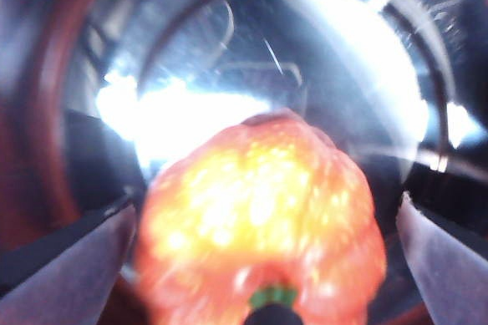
<question>What is the Euclidean distance from the gripper fingertips to the pumpkin near (261, 220)?
(A) 7 cm
(B) 4 cm</question>
<answer>B</answer>
